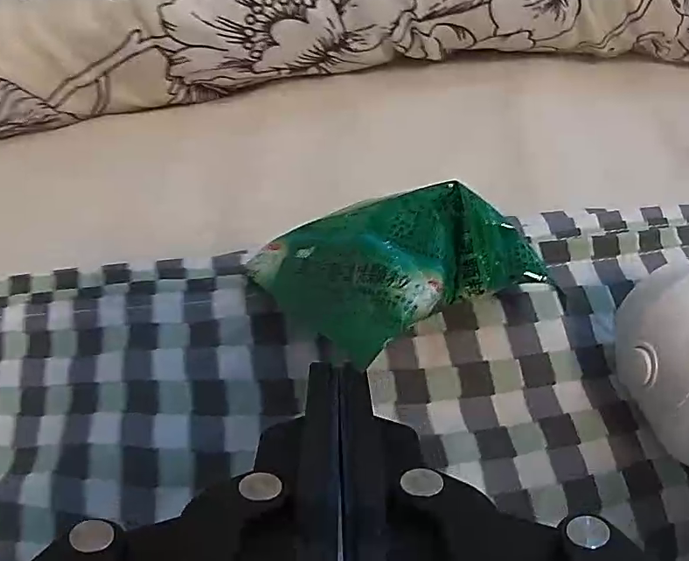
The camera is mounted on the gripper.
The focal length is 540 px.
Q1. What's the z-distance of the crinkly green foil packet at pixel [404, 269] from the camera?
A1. About 0.127 meters.

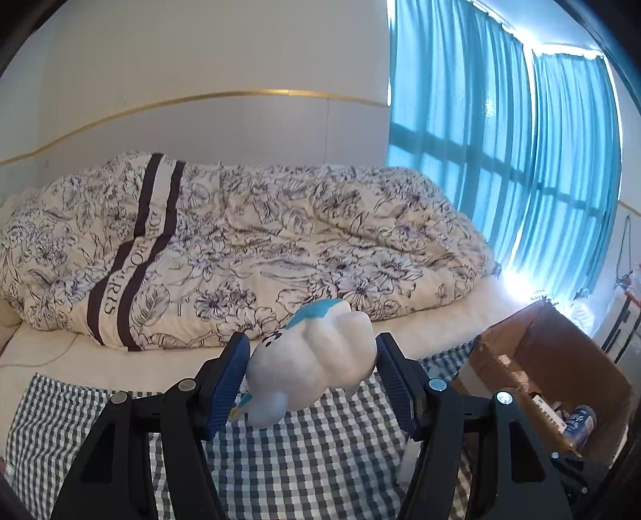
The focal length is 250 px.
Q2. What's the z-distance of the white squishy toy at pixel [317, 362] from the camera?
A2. About 0.094 meters.

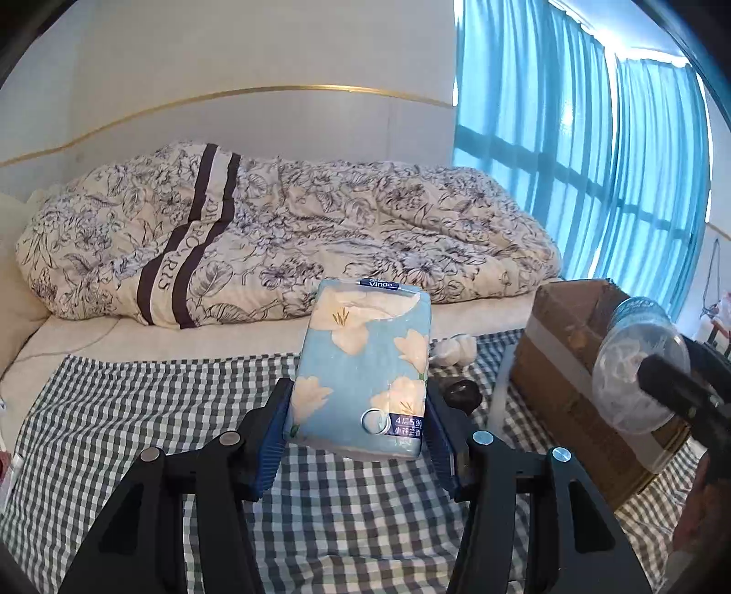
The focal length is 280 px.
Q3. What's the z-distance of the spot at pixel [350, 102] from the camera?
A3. About 0.960 meters.

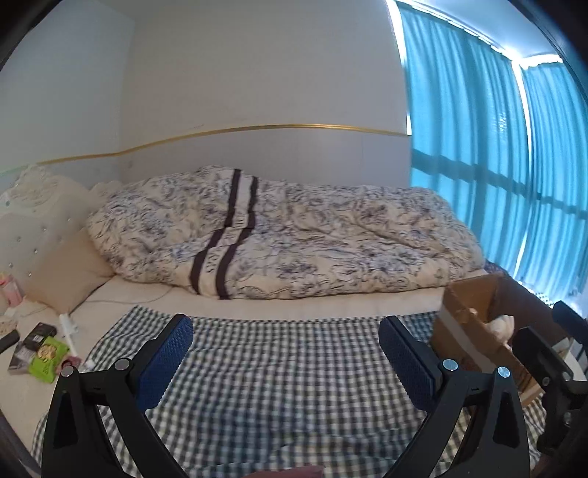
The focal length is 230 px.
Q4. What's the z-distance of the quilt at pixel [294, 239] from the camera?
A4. About 0.850 meters.

